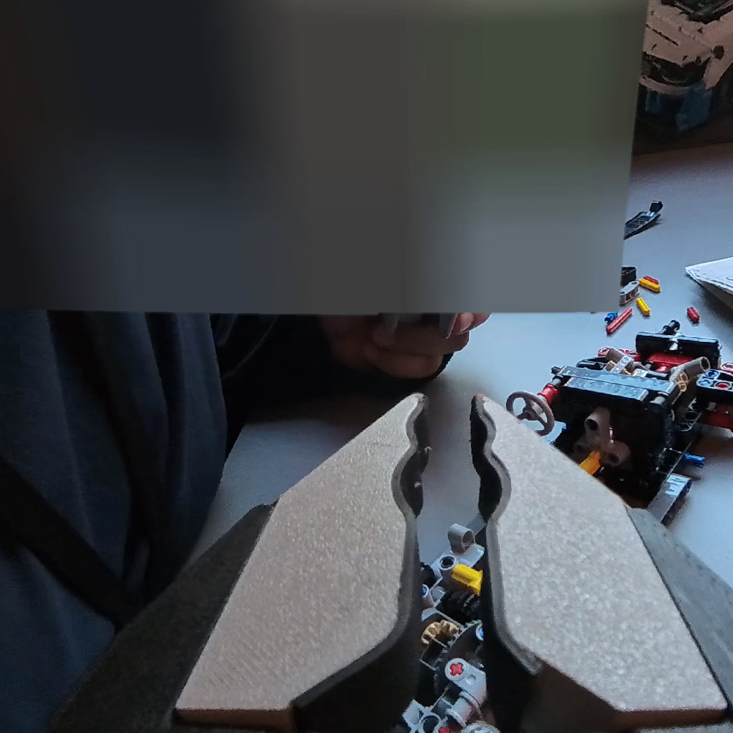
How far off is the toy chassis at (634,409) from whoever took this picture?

roughly 21.1 centimetres

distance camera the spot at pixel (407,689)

roughly 7.1 centimetres

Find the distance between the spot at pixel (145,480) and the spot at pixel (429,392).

roughly 17.8 centimetres

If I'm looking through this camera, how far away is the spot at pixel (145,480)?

roughly 28.5 centimetres

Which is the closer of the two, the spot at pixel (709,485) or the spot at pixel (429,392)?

the spot at pixel (709,485)

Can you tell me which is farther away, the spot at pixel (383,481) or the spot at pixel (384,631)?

the spot at pixel (383,481)

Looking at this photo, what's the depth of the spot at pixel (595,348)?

roughly 34.8 centimetres

